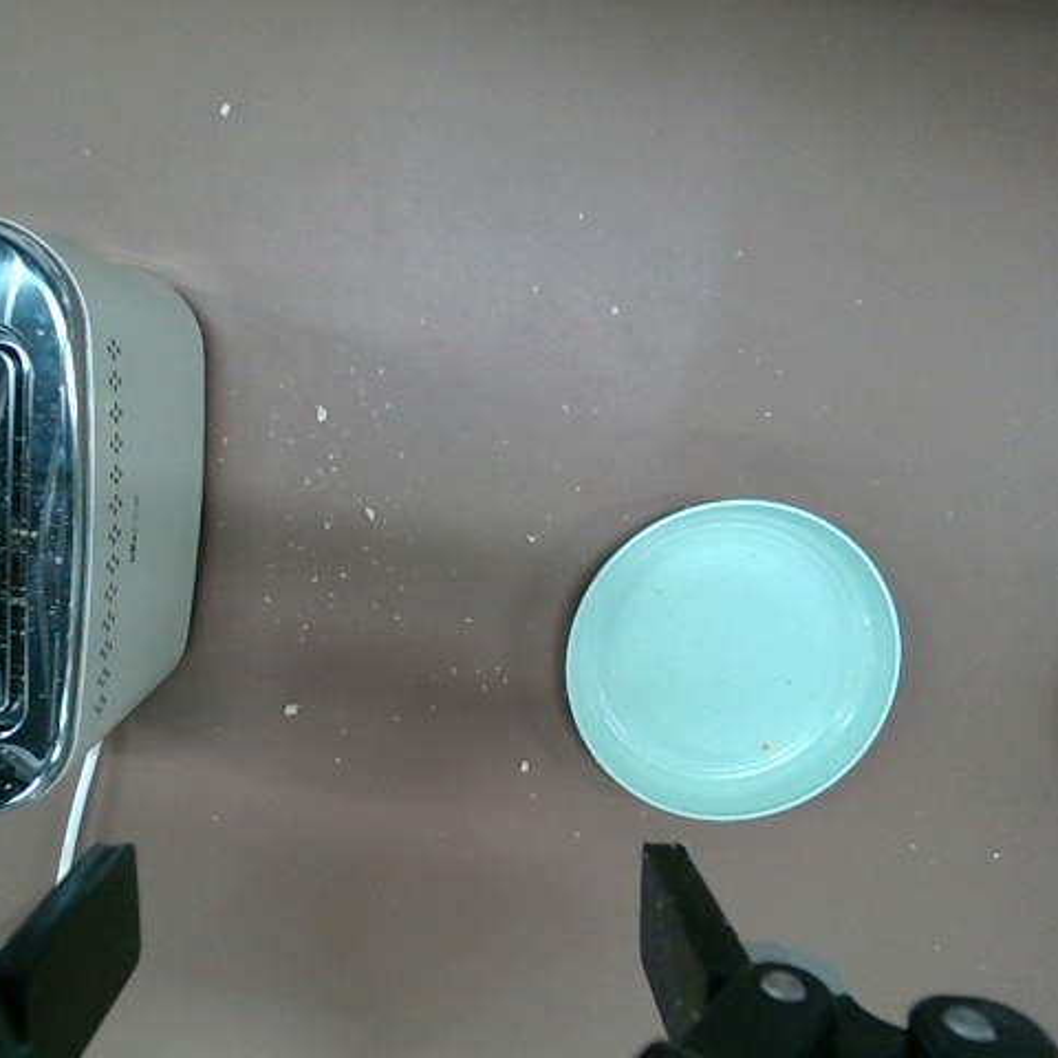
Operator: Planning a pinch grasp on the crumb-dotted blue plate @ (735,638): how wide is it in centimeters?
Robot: 20.0
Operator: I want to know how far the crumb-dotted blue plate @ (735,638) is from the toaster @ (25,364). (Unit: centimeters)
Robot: 41.2
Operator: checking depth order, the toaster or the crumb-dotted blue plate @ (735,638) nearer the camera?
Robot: toaster
